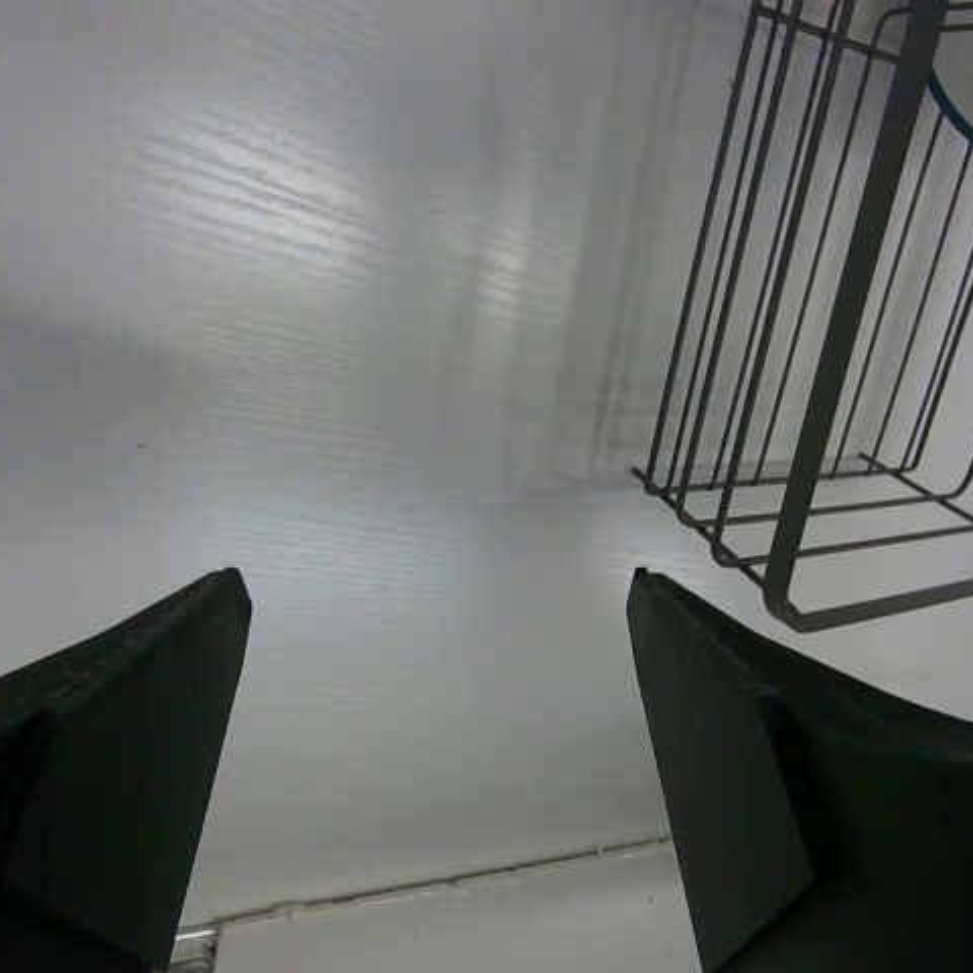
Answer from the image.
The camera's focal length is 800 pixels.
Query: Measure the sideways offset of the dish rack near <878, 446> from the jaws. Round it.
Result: right 25cm
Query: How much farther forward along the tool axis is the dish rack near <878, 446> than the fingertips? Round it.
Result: 23cm
